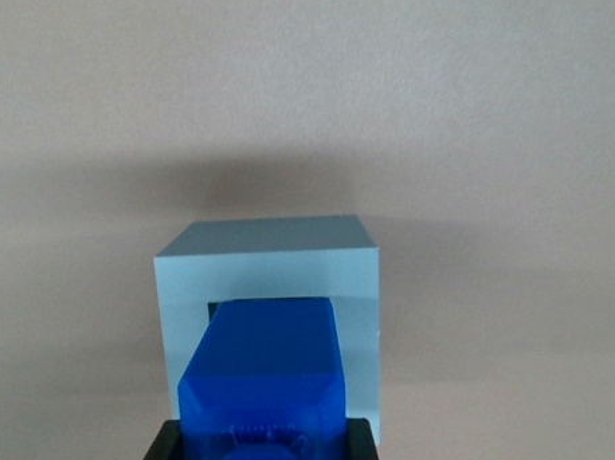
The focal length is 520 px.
Report the depth difference of the point at (536, 278) with respect to the point at (191, 263). Measure in centimeters. A rough figure will do.
9 cm
How long would a straight line from the point at (324, 166) to the point at (212, 114) be (centimeters)? A rough figure will do.
6 cm
Determine whether the point at (553, 459) is located at a distance greater than 20 cm from the camera. Write 1 for yes and 0 for no.
1
